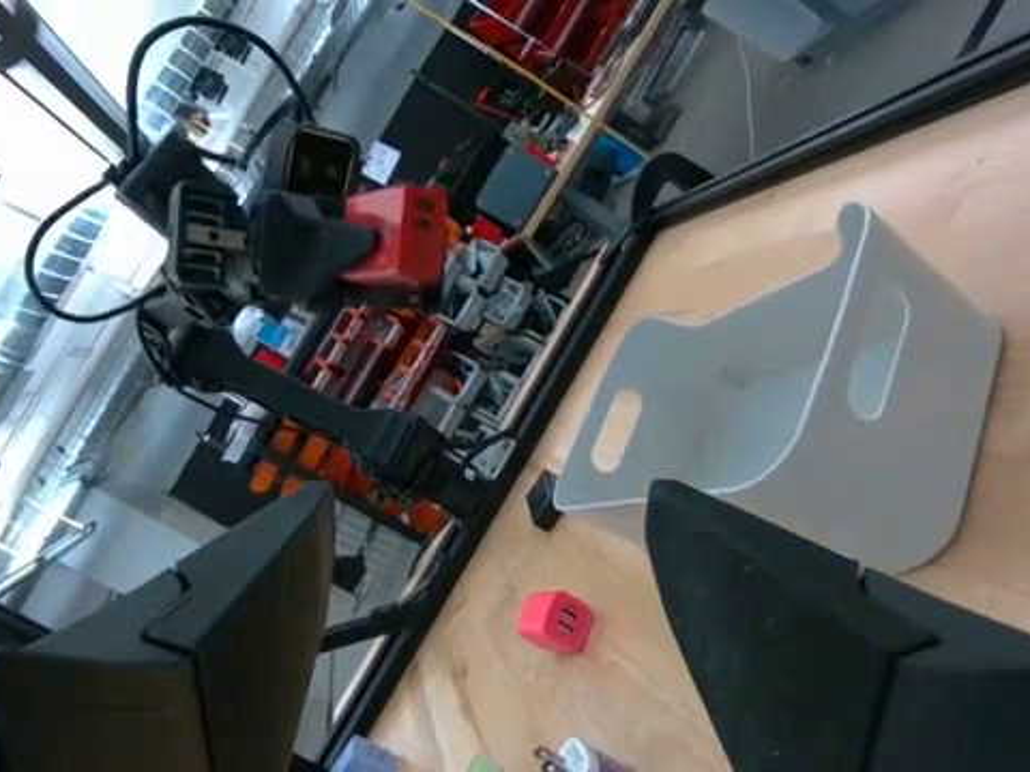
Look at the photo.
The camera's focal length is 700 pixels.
2.1 cm of clearance, enough for the red block located at [558, 614]?
(1) Yes
(2) No
2
How far is the red block located at [558, 614] from me, looking through this camera?
(1) 84.4 cm
(2) 45.6 cm
2
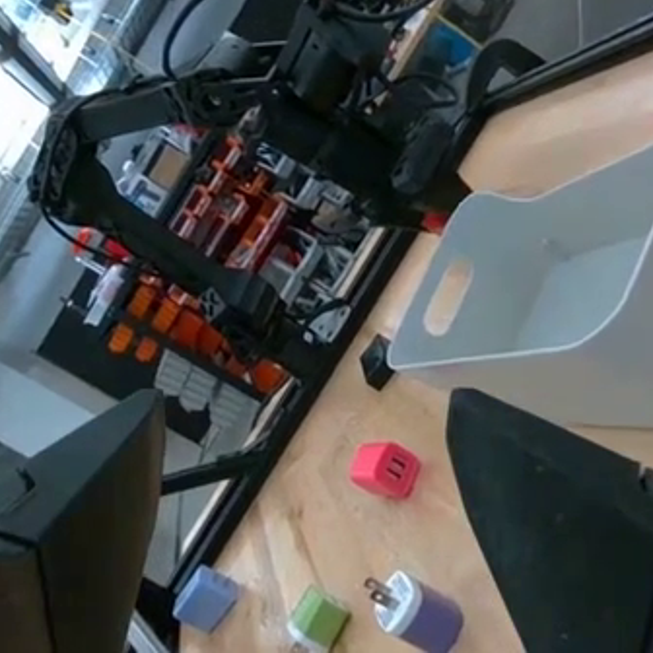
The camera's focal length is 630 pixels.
How far is the red block located at [385, 467] from me, looking through this camera?
(1) 45.5 cm
(2) 22.4 cm
1
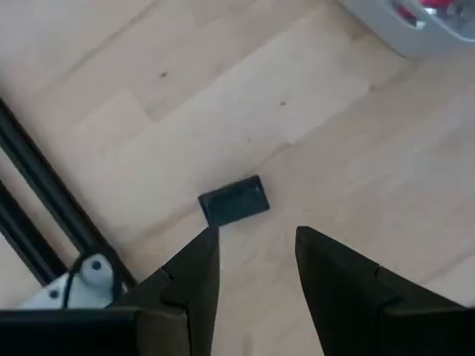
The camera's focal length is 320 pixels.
How far is the small black block from me, looking through this camera?
(1) 15.8 cm
(2) 31.0 cm
(3) 8.1 cm
2
